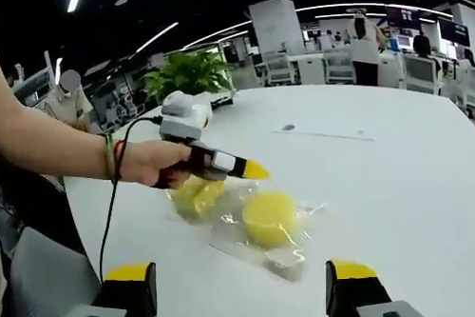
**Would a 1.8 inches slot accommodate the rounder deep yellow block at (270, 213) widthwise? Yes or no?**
No.

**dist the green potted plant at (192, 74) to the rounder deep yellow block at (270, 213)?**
About 26.6 inches.

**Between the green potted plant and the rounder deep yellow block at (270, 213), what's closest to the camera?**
The rounder deep yellow block.

